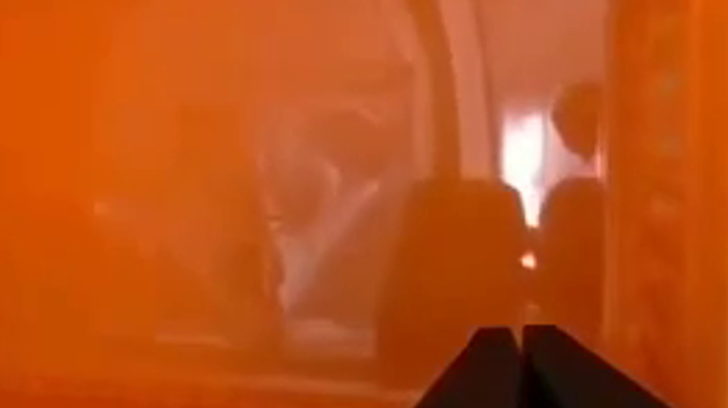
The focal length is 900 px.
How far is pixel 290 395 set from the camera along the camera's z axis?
19.7 cm

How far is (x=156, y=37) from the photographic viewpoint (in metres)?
0.202

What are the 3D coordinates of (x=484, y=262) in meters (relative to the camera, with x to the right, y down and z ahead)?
(0.025, 0.012, 0.181)

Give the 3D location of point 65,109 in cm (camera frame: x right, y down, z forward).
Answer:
(-6.8, -2.1, 21.0)

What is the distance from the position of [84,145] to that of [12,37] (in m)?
0.031

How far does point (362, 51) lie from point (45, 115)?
77 mm

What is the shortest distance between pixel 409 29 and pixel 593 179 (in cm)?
4.8

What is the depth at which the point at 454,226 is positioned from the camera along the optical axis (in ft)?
0.601

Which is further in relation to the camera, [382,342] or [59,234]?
[59,234]

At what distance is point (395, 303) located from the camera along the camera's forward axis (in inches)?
7.40

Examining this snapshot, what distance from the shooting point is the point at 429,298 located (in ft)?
0.609

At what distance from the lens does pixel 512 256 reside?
0.588ft

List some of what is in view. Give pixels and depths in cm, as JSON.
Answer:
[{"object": "orange basket", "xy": [176, 120], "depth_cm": 20.2}]

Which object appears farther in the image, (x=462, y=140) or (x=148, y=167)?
(x=148, y=167)

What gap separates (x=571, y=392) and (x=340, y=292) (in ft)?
0.365

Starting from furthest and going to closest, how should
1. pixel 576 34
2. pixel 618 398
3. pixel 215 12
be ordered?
pixel 215 12
pixel 576 34
pixel 618 398

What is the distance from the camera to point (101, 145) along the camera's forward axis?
0.208 m

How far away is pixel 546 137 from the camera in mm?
177
